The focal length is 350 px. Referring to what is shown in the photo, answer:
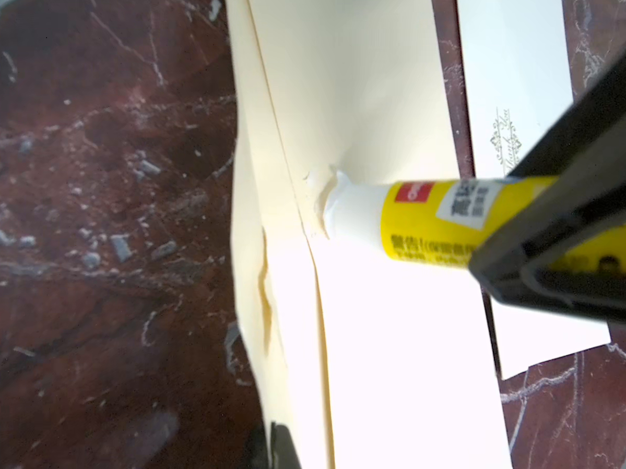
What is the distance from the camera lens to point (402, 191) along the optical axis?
0.116 metres

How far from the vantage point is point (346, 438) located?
0.423 ft

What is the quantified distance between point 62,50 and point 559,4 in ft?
0.990

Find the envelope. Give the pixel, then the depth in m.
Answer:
[364, 335], 0.138 m

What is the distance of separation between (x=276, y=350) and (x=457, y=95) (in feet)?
0.493

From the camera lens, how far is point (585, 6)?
28.5 cm

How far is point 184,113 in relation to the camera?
10.8 cm

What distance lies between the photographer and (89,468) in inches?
3.30

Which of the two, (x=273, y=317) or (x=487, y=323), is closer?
(x=273, y=317)

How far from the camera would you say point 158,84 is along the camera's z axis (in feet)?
0.342

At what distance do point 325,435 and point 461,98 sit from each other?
0.533 ft

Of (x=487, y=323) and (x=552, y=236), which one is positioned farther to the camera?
(x=487, y=323)

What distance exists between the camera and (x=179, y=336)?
100 mm

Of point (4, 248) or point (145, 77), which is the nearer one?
point (4, 248)

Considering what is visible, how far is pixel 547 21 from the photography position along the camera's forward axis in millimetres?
248

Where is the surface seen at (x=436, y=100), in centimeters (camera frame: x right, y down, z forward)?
(5.7, -5.9, 17.8)

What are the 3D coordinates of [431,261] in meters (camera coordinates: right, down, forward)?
(0.035, 0.008, 0.112)

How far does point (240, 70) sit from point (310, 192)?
0.047 metres
